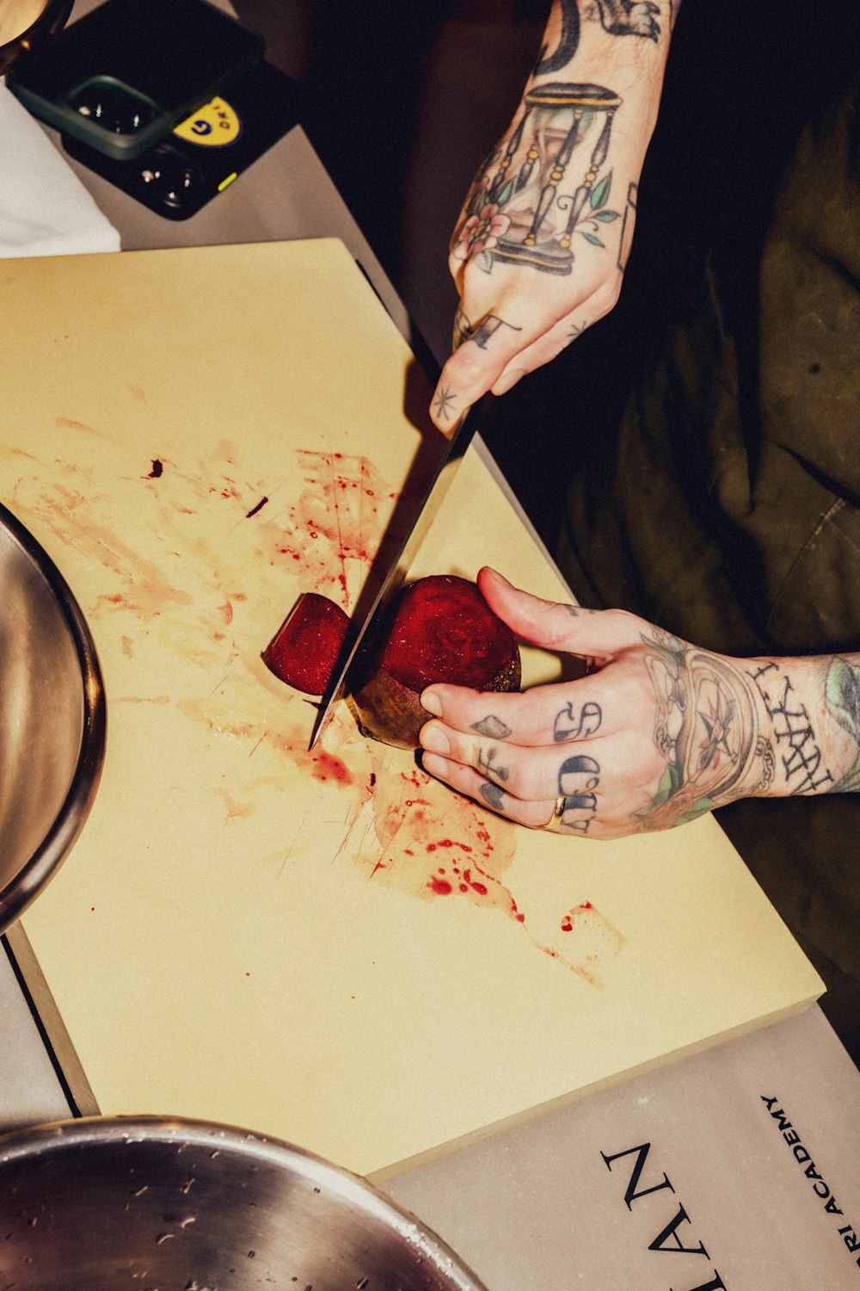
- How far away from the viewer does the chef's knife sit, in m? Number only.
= 0.627
